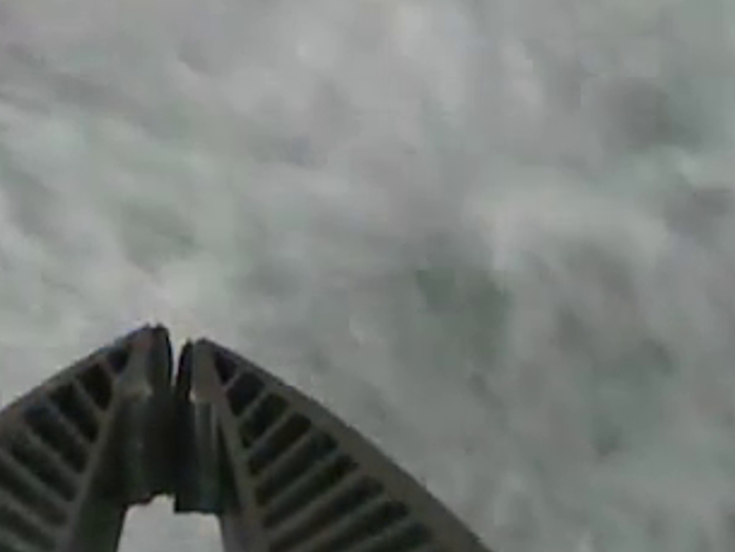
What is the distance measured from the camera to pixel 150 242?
176 mm

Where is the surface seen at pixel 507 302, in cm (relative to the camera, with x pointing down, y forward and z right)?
(0.4, 18.9, 2.4)

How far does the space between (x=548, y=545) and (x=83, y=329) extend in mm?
85

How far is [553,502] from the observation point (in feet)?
0.620

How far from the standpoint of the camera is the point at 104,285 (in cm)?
17.4

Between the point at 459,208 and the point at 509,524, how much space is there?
53 mm

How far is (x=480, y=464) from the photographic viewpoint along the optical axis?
187 mm

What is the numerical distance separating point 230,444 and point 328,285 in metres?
0.074

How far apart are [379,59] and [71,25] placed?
0.053m

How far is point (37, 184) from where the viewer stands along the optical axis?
0.564 feet

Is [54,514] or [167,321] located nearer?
[54,514]

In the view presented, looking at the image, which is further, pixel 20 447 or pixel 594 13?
pixel 594 13

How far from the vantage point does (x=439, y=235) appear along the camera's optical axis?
0.187 metres

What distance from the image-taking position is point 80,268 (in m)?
0.173

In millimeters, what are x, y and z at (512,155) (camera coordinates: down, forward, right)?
(-21, 191, 25)

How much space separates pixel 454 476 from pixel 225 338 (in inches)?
1.75

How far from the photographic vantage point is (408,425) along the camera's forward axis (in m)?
0.184

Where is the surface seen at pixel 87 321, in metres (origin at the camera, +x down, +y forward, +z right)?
(0.008, 0.173, -0.045)

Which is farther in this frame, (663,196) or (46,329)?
(663,196)

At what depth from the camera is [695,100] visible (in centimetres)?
19.8

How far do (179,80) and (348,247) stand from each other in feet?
0.131

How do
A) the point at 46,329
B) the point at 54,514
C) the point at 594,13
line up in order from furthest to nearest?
the point at 594,13 > the point at 46,329 > the point at 54,514

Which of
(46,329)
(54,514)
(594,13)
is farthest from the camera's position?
(594,13)
